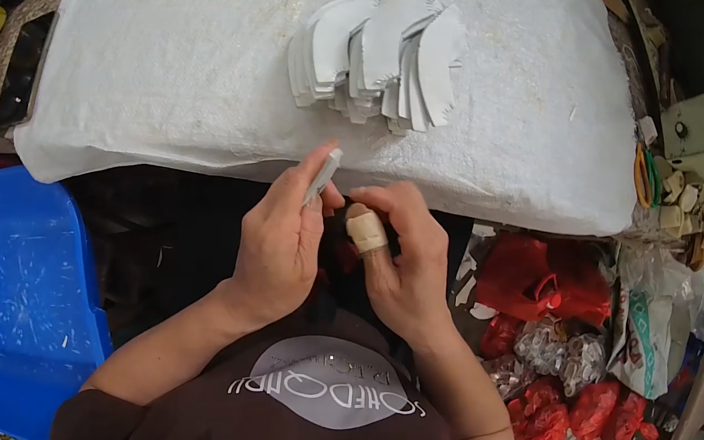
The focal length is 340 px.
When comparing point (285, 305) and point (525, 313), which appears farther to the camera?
point (525, 313)

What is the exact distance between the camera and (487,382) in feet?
0.884

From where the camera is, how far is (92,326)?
1.136 feet

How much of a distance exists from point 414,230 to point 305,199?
0.074 m

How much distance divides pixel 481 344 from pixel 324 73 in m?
1.195

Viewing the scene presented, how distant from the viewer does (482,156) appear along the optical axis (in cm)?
35.9

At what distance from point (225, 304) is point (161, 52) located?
0.276 m

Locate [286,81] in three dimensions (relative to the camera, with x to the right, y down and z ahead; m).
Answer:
(-0.063, -0.139, 0.316)

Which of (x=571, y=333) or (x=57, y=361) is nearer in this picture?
(x=57, y=361)

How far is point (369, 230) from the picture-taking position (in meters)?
0.220

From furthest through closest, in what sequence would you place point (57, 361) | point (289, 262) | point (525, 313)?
point (525, 313), point (57, 361), point (289, 262)

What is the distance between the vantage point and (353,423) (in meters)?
0.209

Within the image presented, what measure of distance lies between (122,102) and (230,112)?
12.2 cm

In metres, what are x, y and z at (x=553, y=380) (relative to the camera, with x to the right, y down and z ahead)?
(0.738, 0.551, 0.946)

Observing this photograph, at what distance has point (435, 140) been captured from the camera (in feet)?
1.139

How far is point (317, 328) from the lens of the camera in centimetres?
35.3

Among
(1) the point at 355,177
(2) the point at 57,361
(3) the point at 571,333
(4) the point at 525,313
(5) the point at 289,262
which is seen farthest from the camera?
(3) the point at 571,333

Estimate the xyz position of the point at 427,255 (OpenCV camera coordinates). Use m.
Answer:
(0.047, 0.022, 0.208)

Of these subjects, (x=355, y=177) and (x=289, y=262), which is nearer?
(x=289, y=262)

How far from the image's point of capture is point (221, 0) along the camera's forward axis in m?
0.305

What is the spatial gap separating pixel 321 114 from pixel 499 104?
0.219 meters

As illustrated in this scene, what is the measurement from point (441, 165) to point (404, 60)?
12.6 cm

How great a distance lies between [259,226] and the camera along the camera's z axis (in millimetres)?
209
